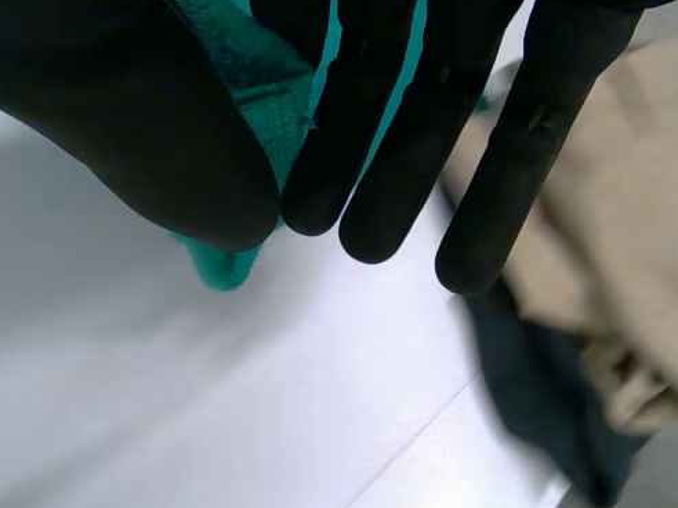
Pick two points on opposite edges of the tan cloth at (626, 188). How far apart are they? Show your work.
Actual size ≈ 21.9 cm
Endpoints: (626, 57), (626, 430)
Size in pixels = 430 - 57 = 373 px
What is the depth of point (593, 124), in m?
0.29
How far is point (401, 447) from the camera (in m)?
0.29
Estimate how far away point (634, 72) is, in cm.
32.1
